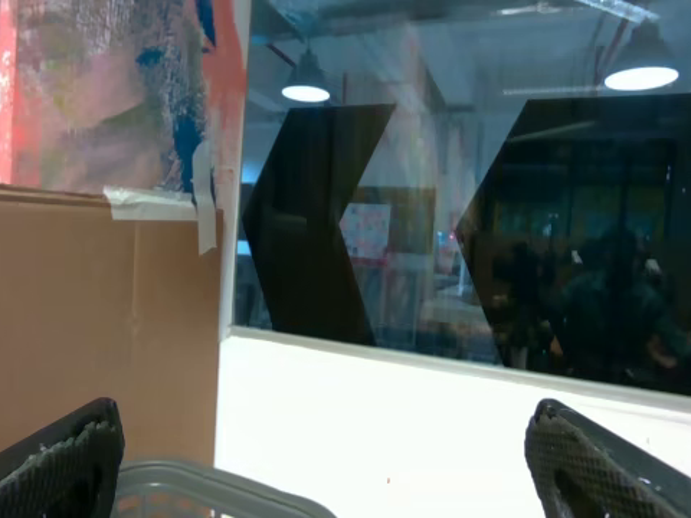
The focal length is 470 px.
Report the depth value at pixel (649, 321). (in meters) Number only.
0.694
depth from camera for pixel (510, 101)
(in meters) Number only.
0.751
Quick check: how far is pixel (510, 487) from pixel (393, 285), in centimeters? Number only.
35.8
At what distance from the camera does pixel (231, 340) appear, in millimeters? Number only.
885
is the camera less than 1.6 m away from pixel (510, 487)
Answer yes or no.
yes
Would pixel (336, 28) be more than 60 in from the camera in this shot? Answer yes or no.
no
